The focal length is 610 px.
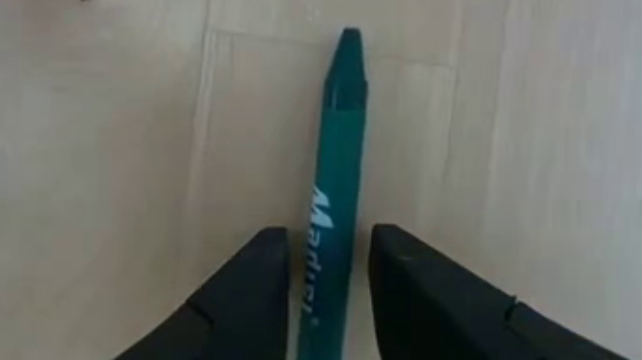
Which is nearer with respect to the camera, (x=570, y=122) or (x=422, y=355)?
(x=422, y=355)

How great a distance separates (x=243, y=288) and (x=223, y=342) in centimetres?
1.4

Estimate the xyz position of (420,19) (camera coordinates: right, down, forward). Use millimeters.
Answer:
(17, -28, 105)

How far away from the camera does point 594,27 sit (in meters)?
0.112

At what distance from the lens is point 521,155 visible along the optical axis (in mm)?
111

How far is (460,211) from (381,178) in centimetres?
1.6

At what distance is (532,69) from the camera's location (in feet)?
0.362

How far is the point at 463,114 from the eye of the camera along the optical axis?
109 mm

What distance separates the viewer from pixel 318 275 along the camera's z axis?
10.3cm

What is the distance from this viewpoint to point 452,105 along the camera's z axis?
0.108 meters

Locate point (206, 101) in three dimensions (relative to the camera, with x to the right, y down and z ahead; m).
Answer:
(-0.019, -0.013, 0.099)

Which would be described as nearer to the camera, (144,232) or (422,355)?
(422,355)

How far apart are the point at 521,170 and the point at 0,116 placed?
0.090 m

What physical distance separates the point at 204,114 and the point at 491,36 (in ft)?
0.171

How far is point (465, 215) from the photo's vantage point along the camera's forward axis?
110 millimetres

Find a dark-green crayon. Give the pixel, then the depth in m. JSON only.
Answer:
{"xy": [329, 166], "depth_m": 0.101}

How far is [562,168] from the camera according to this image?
0.113 m
